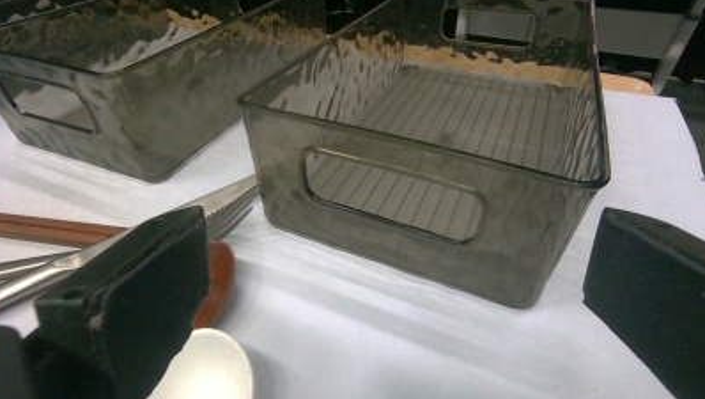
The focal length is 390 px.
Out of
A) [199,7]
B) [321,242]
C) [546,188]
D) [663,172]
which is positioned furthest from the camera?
[199,7]

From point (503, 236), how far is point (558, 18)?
0.256m

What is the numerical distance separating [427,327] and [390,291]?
0.97 inches

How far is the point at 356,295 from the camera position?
0.613 feet

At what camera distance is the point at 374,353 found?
164 mm

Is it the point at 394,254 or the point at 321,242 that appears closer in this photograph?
the point at 394,254

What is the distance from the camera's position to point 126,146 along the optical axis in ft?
0.791

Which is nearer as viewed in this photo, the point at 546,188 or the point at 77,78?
the point at 546,188

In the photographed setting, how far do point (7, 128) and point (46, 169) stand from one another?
91mm

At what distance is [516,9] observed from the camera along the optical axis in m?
0.328

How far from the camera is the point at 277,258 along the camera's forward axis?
0.675 feet

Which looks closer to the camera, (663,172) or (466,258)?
(466,258)

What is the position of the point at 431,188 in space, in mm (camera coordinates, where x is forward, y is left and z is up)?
(241, -49, 7)

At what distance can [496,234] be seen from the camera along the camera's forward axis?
0.156 m

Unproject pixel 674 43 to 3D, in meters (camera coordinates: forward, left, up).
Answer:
(1.283, -1.090, 0.529)

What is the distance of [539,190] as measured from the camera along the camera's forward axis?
135 mm

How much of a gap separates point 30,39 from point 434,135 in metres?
0.318

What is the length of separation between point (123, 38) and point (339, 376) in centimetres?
36.9

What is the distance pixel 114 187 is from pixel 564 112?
32.2 cm

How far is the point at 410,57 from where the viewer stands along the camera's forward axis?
391 mm

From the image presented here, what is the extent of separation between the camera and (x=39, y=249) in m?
0.216

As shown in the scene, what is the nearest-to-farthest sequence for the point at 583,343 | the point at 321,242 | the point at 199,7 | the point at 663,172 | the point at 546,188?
1. the point at 546,188
2. the point at 583,343
3. the point at 321,242
4. the point at 663,172
5. the point at 199,7

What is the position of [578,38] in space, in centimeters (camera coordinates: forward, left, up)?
(30.5, -18.1, 13.0)
